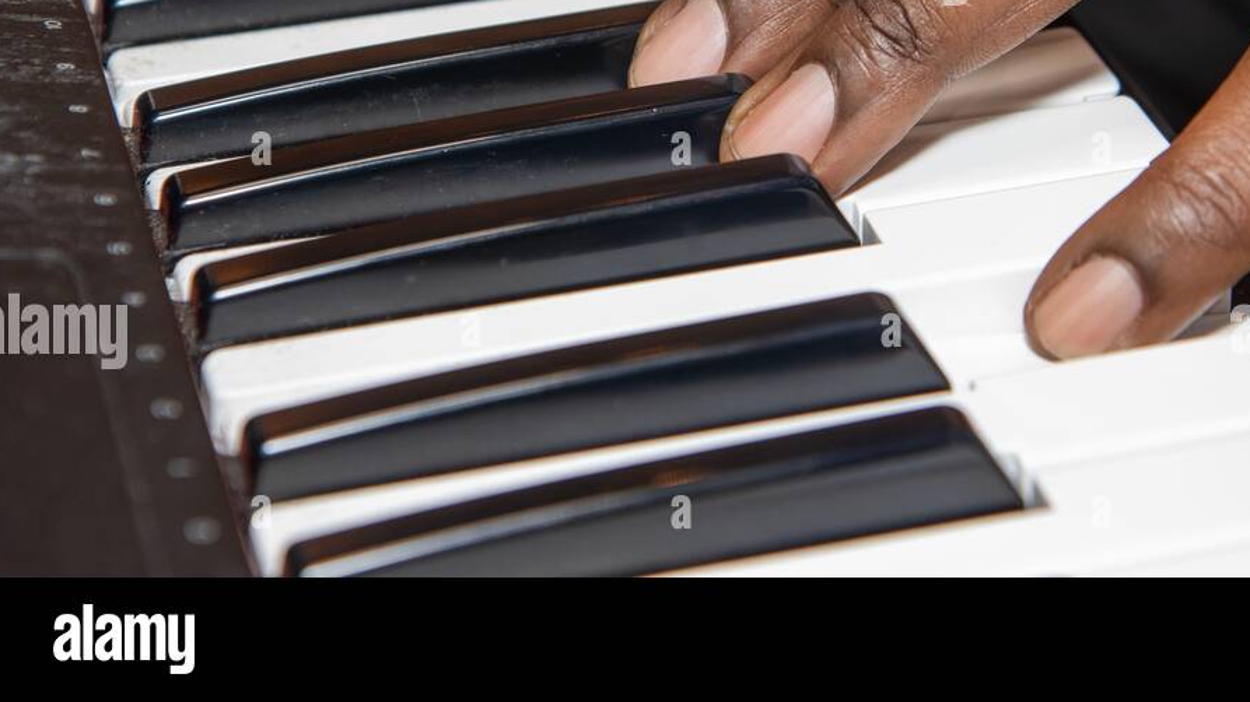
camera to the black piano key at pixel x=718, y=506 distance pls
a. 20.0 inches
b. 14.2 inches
b

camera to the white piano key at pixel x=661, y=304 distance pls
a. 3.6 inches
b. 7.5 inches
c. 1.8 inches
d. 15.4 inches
d

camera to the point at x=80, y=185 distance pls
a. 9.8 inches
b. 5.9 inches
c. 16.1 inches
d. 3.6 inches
c

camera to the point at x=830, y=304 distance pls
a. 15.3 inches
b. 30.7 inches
a

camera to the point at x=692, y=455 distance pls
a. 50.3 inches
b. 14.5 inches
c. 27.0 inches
b

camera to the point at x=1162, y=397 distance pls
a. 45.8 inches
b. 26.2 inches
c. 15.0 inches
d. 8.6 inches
c

